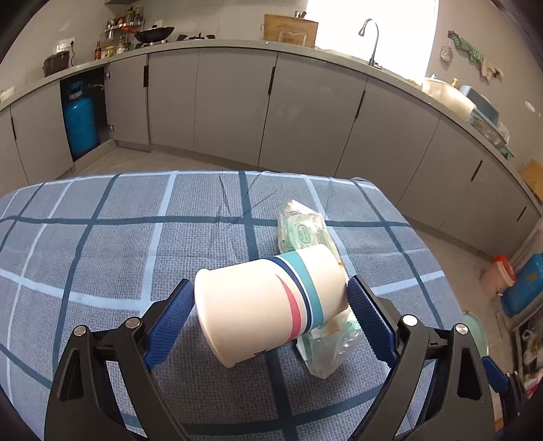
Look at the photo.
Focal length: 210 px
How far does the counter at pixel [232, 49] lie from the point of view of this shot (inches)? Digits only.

29.9

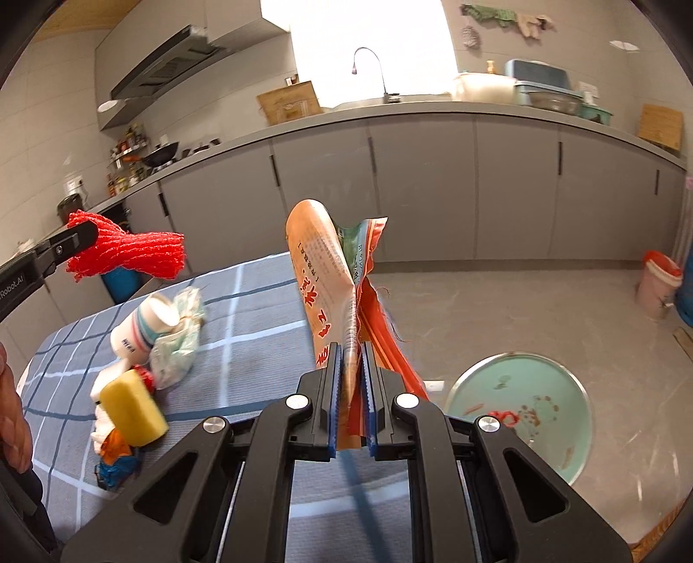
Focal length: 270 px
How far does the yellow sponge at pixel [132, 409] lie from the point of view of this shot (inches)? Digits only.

6.7

